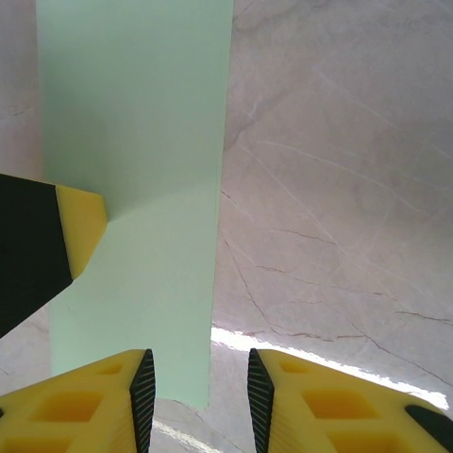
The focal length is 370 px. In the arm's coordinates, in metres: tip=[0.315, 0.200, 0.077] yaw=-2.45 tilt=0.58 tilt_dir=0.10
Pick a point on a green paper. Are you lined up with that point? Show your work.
Green paper: pixel (135, 70)
Where the gripper would land: (278, 291)
Gap right in the image ≈ -0.067 m
Gap up in the image ≈ 0.095 m
Image right, in the arm's axes = (cos(yaw), sin(yaw)) = (cos(-2.45), sin(-2.45)) = (-0.770, -0.638)
Image up, in the arm's axes = (-sin(yaw), cos(yaw)) = (0.638, -0.770)
Move = gap right × image right + gap up × image up = -0.067 × (-0.770, -0.638) + 0.095 × (0.638, -0.770) = (0.112, -0.030) m
Target = tip + move = (0.315, 0.200) + (0.112, -0.030) = (0.427, 0.170) m
Length of the move = √(0.112² + (-0.030)²) = 0.116 m
Lined up (within 0.02 m)? 0.116 ≥ 0.02, so no
